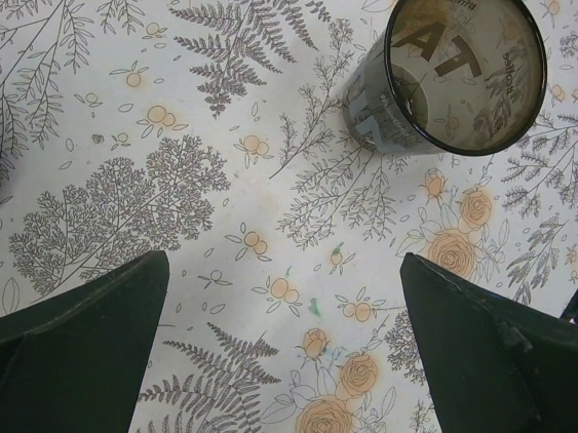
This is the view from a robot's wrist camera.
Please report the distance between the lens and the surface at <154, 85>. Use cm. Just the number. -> 24.3
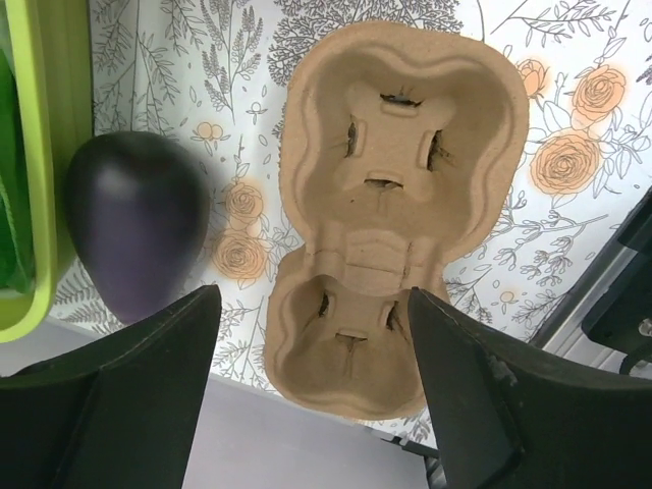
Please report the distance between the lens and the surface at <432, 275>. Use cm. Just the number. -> 20.3
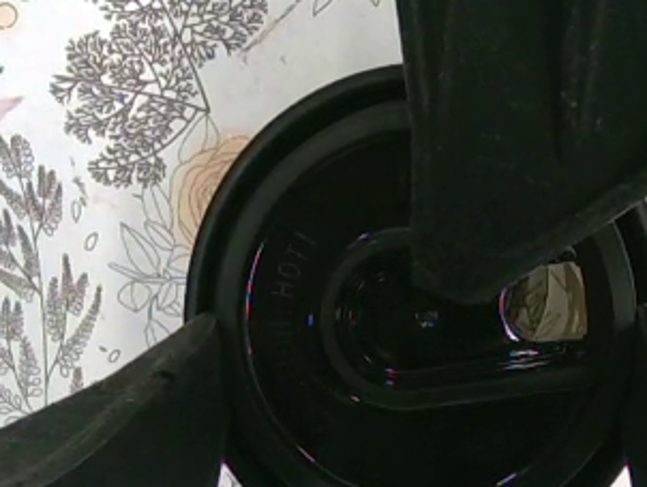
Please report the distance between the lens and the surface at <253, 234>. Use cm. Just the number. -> 14.0
